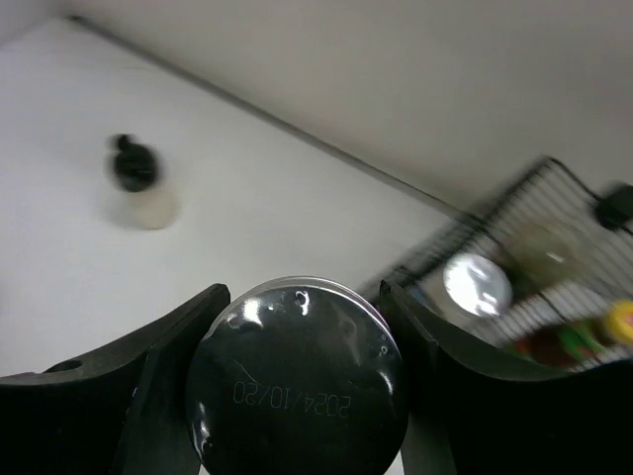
### If you stretched a string from pixel <161, 99> straight to the silver-lidded shaker at <298, 380>, how long would it be in m? Reply in plain English.
Best guess: 0.668 m.

### What's the straight distance from pixel <480, 23> over to pixel <169, 137> in m? Reply in plain English.
It comes to 0.461 m.

### How far away from the viewer does the silver-lidded shaker at <298, 380> sit in m? Reply in plain English.
It's 0.099 m away.

### If you stretched a string from pixel <79, 275> straight to pixel <302, 14>, how long would it be in m? Reply in plain English.
Somewhere around 0.440 m.

